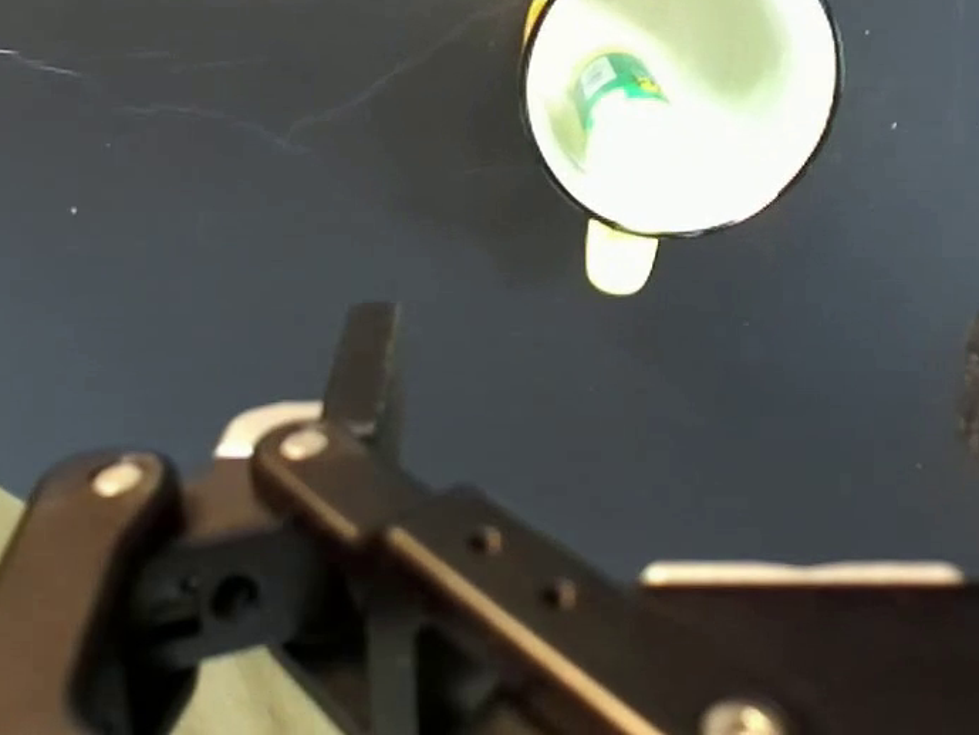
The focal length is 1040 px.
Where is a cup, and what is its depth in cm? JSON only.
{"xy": [679, 54], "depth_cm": 38.5}
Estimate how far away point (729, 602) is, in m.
0.093
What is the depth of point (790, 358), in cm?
43.4
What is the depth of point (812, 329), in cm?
42.9
